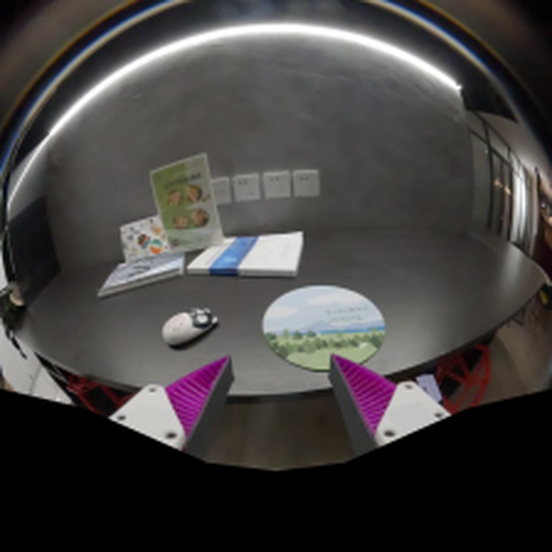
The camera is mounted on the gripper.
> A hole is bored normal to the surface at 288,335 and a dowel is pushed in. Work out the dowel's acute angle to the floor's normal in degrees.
~1°
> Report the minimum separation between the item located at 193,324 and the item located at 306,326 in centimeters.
~8.5 centimetres
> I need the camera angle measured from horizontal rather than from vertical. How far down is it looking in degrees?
~28°
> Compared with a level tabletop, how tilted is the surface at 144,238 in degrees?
~73°
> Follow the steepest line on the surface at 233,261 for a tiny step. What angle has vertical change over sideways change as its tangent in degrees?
~2°
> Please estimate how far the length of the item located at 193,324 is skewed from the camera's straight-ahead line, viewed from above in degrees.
~50°
